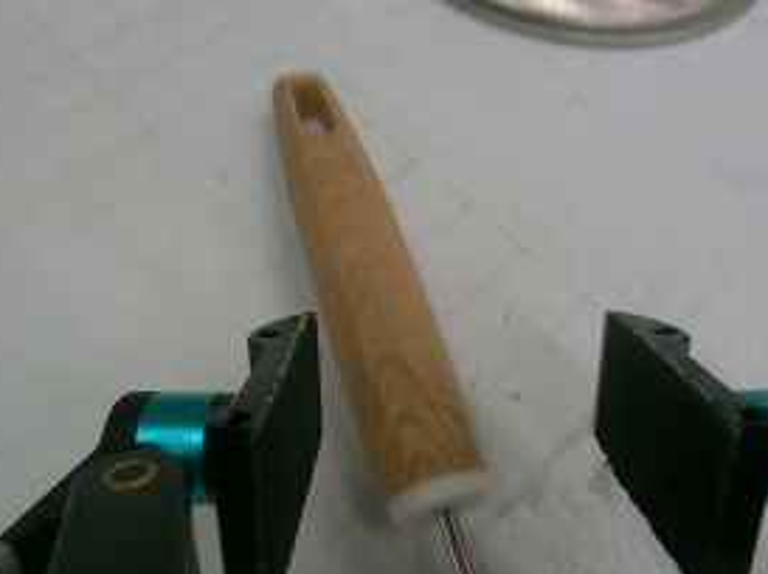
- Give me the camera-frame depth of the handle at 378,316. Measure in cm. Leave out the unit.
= 12.4
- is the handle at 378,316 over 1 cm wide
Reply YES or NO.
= YES.
